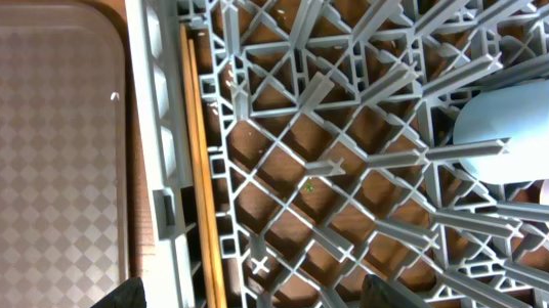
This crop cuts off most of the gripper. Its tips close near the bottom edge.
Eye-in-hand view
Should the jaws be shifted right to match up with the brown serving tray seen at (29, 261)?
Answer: no
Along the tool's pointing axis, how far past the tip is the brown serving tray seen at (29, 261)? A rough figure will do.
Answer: 0.16 m
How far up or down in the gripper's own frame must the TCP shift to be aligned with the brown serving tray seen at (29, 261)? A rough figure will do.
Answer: 0.11 m down
